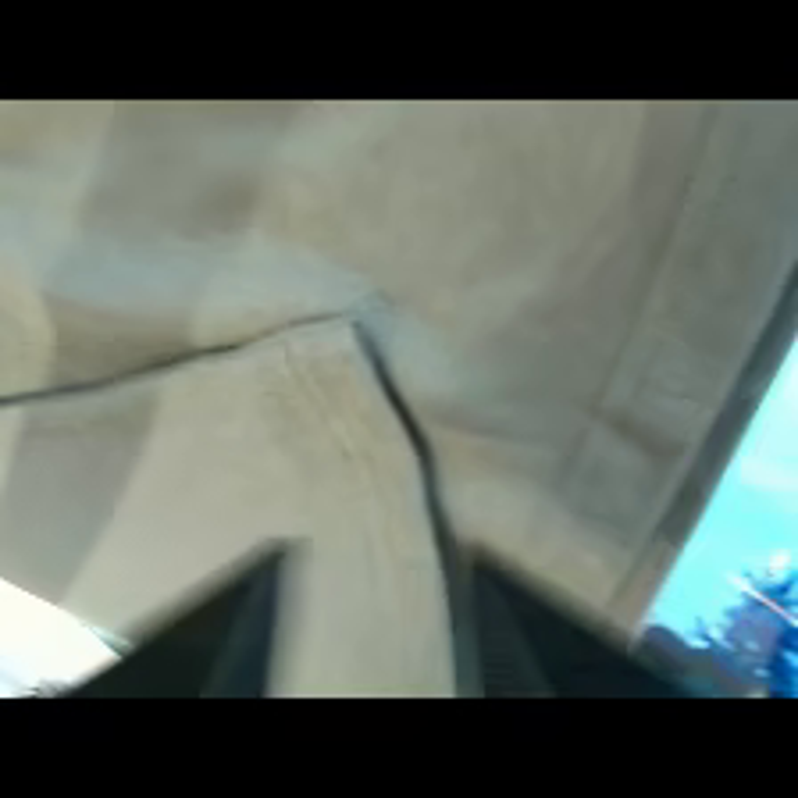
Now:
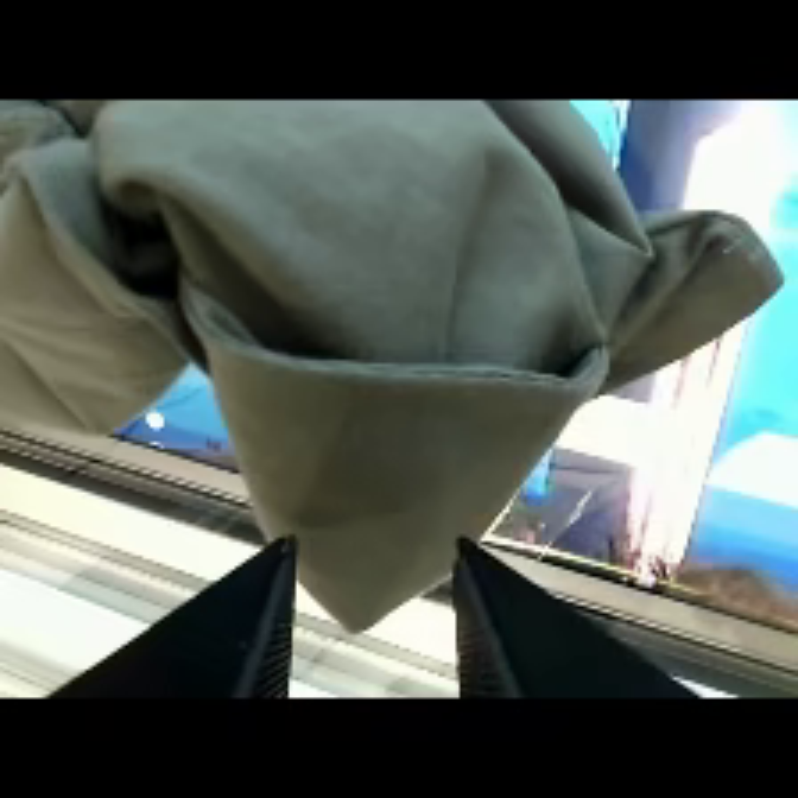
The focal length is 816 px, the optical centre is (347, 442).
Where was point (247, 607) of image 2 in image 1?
on the gripper
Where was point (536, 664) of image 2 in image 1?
on the gripper
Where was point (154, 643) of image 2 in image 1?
on the gripper
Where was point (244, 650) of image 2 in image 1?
on the gripper
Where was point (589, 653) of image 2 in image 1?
on the gripper
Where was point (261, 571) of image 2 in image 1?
on the gripper
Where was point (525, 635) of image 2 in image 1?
on the gripper
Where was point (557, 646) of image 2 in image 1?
on the gripper
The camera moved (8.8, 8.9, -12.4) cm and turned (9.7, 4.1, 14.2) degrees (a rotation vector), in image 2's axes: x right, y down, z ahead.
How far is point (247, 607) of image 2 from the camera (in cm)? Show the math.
In image 1: it moves with the camera, so can't triangulate
Depth by eye: about 15.2 cm
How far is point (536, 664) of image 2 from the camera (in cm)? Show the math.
In image 1: it moves with the camera, so can't triangulate
Depth by eye: about 13.4 cm
